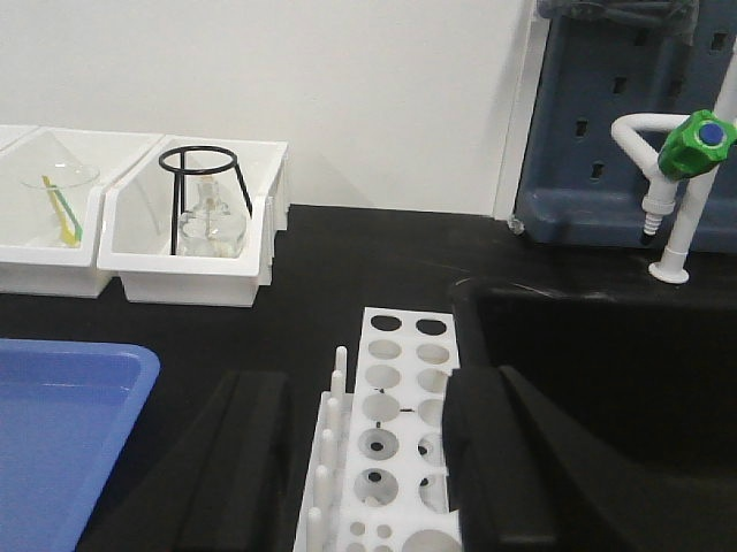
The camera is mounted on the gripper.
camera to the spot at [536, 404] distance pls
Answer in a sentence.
I'd say 9.8 cm.
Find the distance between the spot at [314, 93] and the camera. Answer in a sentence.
Its depth is about 75.9 cm.
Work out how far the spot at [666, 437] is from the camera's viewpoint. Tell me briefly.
73.5 cm from the camera.
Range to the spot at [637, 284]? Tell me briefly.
Approximately 68.0 cm.
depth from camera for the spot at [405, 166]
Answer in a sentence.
That's 80.4 cm.
